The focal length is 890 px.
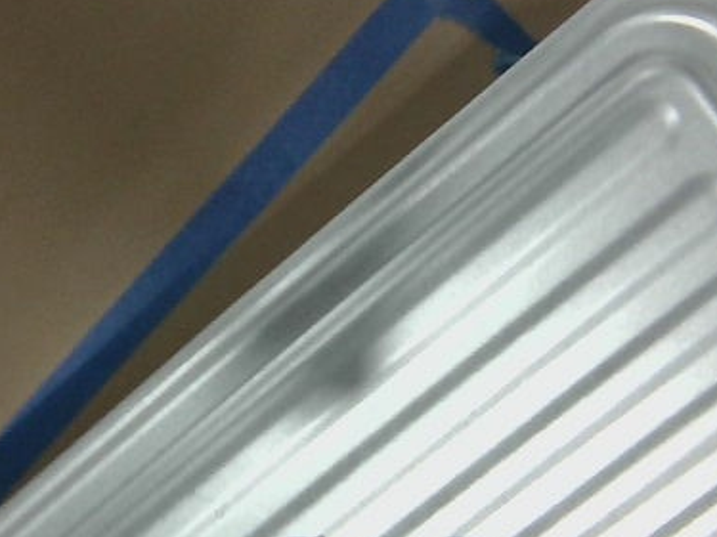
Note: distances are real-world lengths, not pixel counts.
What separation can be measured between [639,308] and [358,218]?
6.4 centimetres

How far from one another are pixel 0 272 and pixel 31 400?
29 millimetres

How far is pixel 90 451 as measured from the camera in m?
0.19

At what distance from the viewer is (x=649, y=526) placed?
0.21m

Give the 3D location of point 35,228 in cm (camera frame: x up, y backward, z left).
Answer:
(0.8, -18.4, 6.8)

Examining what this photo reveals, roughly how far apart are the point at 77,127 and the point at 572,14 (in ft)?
0.34

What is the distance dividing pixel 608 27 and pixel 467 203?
0.04 metres

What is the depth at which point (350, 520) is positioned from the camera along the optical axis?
201 millimetres

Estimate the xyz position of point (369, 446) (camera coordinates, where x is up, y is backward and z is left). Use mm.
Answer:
(-40, -198, -3)

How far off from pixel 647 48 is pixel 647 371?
6.9 cm

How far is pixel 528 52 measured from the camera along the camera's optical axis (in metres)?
0.18

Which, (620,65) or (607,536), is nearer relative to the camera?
(620,65)

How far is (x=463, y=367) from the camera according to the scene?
0.20 m

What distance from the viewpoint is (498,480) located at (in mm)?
202

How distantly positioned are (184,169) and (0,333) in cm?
5.4

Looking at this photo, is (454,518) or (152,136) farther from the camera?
(454,518)

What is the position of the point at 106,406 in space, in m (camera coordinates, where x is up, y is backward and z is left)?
(-0.030, -0.193, 0.055)

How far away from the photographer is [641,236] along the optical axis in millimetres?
191

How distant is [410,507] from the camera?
20.2cm

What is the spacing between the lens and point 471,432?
0.652 feet
